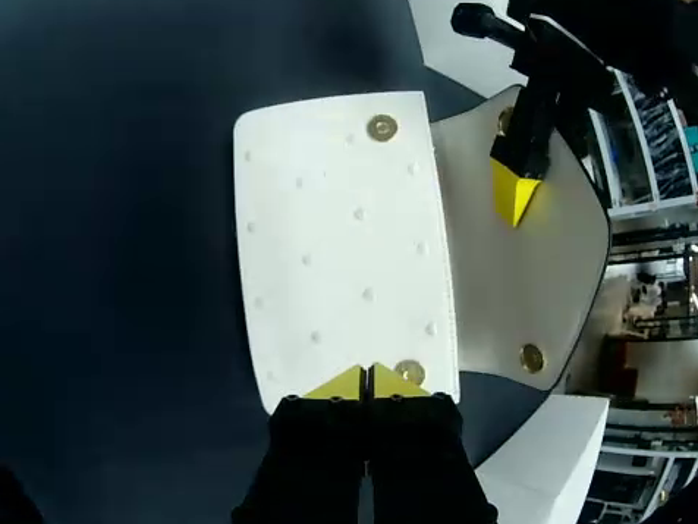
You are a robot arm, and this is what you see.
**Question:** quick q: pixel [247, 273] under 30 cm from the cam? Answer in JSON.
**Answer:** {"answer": true}

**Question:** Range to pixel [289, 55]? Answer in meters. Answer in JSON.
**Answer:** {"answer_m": 0.252}

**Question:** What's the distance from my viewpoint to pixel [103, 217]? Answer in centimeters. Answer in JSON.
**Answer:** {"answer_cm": 16.6}

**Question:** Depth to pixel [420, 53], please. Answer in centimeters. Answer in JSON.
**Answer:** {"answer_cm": 36.1}

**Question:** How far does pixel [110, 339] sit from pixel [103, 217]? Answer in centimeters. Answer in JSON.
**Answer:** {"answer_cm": 8.4}

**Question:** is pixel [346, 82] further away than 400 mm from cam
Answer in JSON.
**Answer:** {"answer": false}

